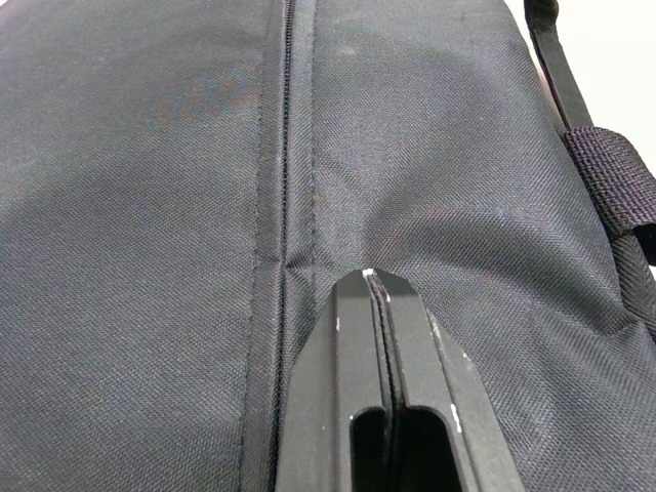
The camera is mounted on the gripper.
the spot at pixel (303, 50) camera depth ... 5.1 in.
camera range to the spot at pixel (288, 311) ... 3.6 in.
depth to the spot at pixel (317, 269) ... 3.8 in.
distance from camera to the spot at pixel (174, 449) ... 3.2 in.
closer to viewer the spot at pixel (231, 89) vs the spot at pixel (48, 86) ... The spot at pixel (231, 89).
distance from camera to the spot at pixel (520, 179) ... 4.2 in.
